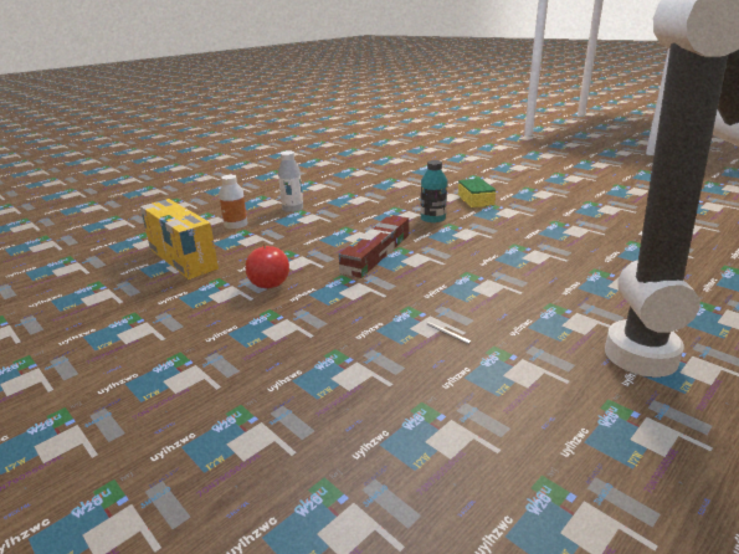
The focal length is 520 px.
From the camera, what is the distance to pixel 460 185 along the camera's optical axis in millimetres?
1218

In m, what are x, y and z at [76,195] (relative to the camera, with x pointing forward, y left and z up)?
(1.328, 0.762, 0.212)

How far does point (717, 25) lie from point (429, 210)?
25.66 inches

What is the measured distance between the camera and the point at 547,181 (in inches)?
51.64

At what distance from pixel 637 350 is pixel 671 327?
46 millimetres

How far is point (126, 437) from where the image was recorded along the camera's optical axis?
1.904ft

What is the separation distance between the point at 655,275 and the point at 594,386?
0.487ft

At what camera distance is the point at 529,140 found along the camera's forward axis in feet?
5.475

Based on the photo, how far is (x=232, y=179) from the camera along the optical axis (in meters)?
1.066

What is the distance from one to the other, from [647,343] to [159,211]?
807 mm

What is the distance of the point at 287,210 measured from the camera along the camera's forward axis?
118.0cm

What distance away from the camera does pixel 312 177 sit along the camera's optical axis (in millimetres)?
1406

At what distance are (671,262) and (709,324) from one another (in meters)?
0.224

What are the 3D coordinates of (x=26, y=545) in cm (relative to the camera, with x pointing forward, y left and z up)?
(46.7, 30.9, -24.1)

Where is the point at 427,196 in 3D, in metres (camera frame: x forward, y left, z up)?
(1.079, -0.119, 0.166)

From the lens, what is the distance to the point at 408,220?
102.5cm

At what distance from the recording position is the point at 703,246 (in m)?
0.969
